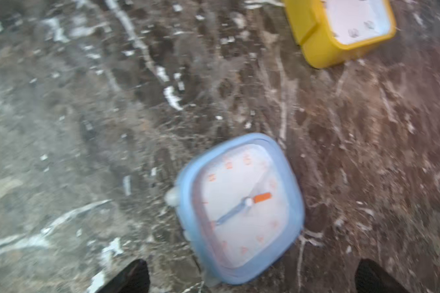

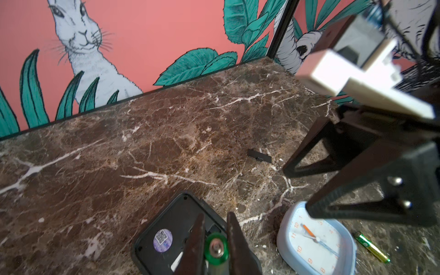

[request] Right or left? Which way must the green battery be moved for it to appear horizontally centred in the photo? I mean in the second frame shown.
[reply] Left.
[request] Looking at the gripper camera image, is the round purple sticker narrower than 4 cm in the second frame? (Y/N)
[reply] Y.
